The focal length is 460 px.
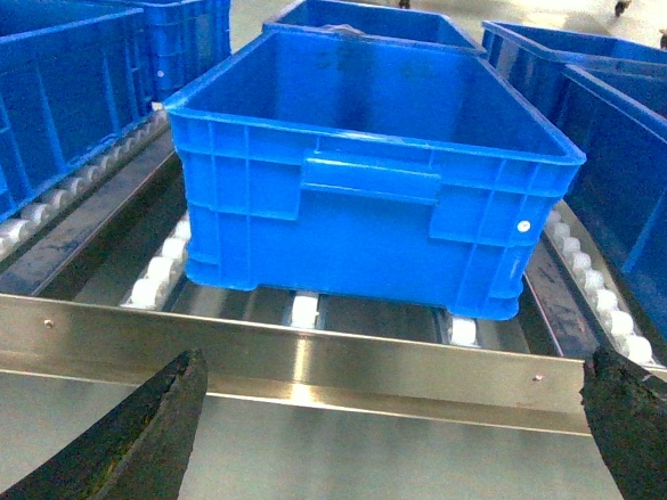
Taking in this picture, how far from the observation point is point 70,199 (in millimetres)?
568

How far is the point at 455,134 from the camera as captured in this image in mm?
755

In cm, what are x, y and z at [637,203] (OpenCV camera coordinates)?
(34.3, -5.3, 49.8)

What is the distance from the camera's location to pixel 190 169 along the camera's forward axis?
36.0 centimetres

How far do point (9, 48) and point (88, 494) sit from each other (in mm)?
541

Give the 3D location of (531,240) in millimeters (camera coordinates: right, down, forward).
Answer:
(162, -7, 368)

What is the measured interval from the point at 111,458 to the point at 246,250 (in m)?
0.33

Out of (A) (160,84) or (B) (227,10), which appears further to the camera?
(B) (227,10)

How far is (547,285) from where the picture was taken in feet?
1.46

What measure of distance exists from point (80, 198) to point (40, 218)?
6.9 cm

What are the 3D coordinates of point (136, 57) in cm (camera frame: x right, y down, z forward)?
(-32.2, -31.3, 73.9)

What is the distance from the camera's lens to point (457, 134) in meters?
0.74

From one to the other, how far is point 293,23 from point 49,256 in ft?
2.33

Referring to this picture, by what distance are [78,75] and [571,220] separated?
68.3cm

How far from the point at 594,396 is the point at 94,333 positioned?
0.38 m

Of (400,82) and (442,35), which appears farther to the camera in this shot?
(442,35)

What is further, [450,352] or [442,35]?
[442,35]

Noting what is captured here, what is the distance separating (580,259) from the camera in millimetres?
540

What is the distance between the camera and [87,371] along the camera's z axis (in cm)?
40.1

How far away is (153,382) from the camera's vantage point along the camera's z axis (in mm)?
85

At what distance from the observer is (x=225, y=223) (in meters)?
0.38

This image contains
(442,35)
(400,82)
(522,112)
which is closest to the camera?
(522,112)

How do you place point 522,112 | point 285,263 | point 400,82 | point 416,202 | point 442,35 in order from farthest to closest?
point 442,35
point 400,82
point 522,112
point 285,263
point 416,202
